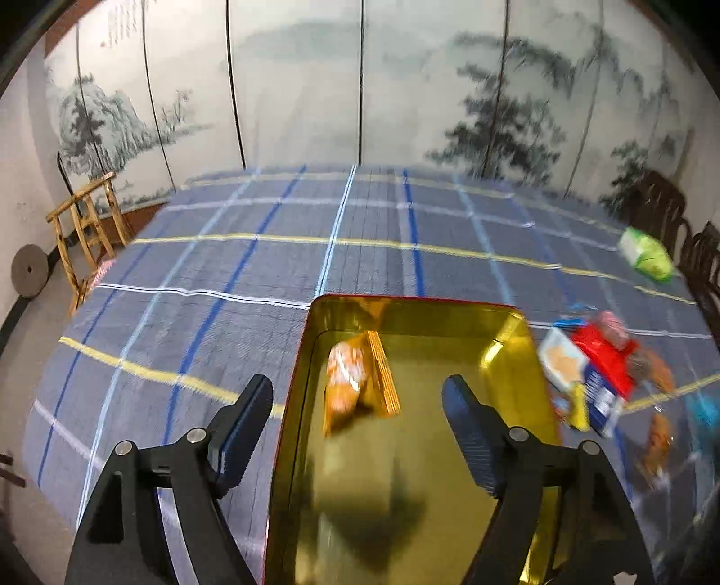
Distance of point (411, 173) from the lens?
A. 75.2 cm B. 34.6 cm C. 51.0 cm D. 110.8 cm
C
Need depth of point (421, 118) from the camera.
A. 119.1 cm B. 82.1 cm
B
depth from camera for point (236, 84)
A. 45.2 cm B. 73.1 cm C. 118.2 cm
B
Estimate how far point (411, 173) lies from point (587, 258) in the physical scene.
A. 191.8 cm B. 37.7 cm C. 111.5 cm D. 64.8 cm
B
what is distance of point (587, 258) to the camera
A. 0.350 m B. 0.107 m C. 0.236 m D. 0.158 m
A
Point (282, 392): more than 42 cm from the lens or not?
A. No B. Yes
A
